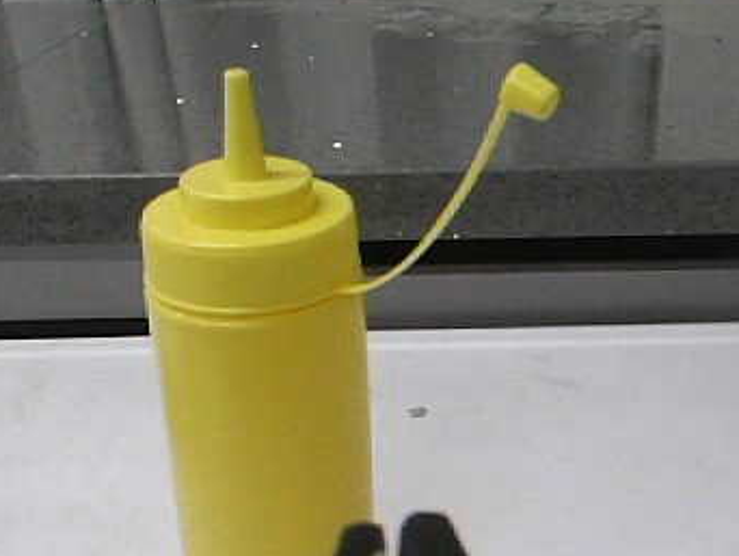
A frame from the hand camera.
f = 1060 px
[request] Locate the bottle and estimate the distance from the camera (m).
[reply] x=256, y=422, 0.30 metres
[request] I want to know how far the spot at pixel x=158, y=169 is from the camera. Measure in m. No need to be exact.
[reply] I'd say 0.59 metres.
